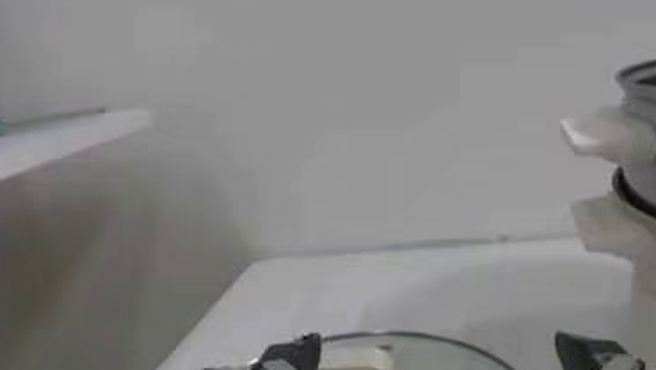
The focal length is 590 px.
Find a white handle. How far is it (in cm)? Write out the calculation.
Position in the image: (610, 136)
Endpoints: (564, 136), (655, 136)
Size in the image = 655 - 564 = 91 px
Real size: about 5.0 cm
Distance from the camera = focal length * real size / size in the image = 590 * 5.0 / 91 = 32.4 cm
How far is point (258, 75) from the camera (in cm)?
68.7
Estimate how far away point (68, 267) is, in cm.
78.9
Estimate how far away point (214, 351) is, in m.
0.539
